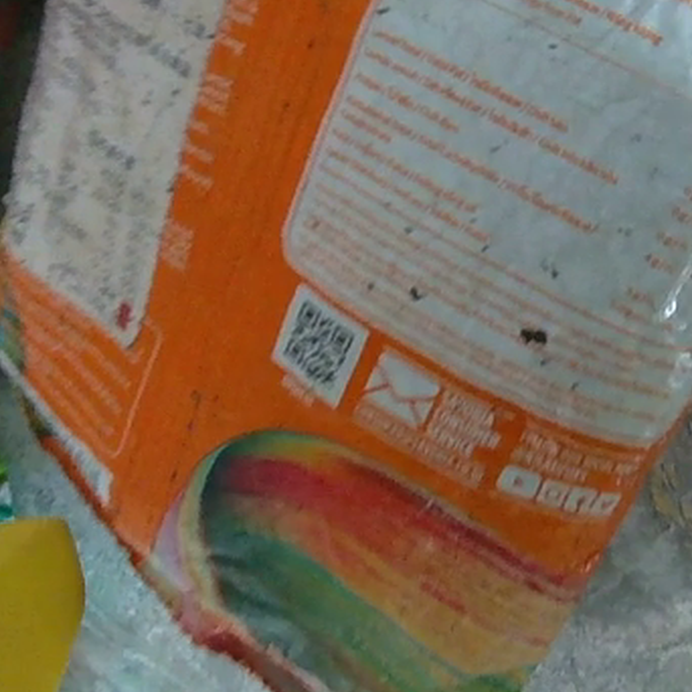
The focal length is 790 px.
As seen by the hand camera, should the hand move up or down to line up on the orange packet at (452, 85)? Up.
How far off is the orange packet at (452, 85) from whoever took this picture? ~8.8cm.
